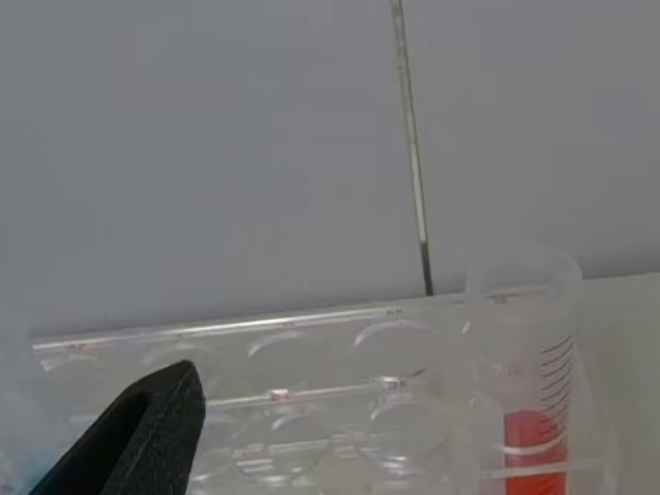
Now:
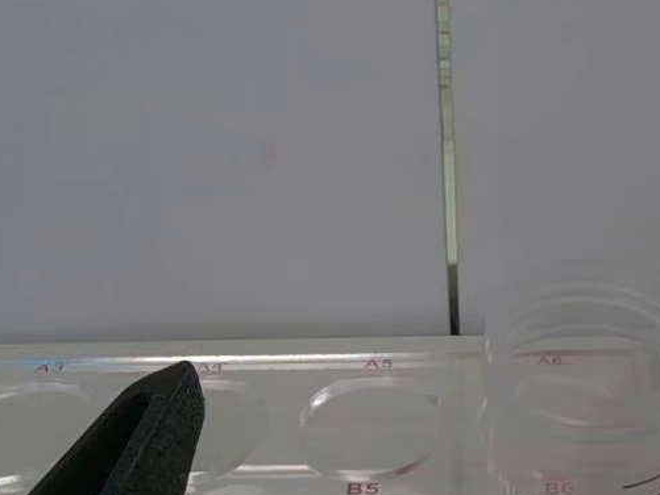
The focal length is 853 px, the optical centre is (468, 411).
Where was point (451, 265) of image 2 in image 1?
[421, 239]
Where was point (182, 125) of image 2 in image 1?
[232, 150]
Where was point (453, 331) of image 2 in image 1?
[434, 284]
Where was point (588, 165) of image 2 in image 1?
[523, 156]
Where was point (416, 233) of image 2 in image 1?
[403, 214]
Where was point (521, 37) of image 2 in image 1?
[469, 73]
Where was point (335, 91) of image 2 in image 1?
[340, 119]
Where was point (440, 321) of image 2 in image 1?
[424, 278]
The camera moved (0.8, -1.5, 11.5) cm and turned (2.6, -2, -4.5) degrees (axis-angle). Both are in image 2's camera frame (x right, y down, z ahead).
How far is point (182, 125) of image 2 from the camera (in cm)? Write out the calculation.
In image 1: (232, 150)
Lens distortion: small
Without the rotation = (232, 150) rotated by (-2.6, 2, 4.5) degrees = (286, 178)
Parallax in x = 286 - 182 = 104 px
Pixels from centre = 286 - 468 = -182 px
Depth = (focal length * move right - pixels from centre * move ahead) / parallax = (853 * 0.8 - (-182) * 11.5) / 104 = (682.4 - (-2093)) / 104 = 2775.4 / 104 = 26.7 cm
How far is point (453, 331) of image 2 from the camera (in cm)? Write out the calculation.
In image 1: (434, 284)
Lens distortion: small
Without the rotation = (434, 284) rotated by (-2.6, 2, 4.5) degrees = (472, 322)
Parallax in x = 472 - 453 = 19 px
Pixels from centre = 472 - 468 = 4 px
Depth = (focal length * move right - pixels from centre * move ahead) / parallax = (853 * 0.8 - 4 * 11.5) / 19 = (682.4 - 46) / 19 = 636.4 / 19 = 33.5 cm
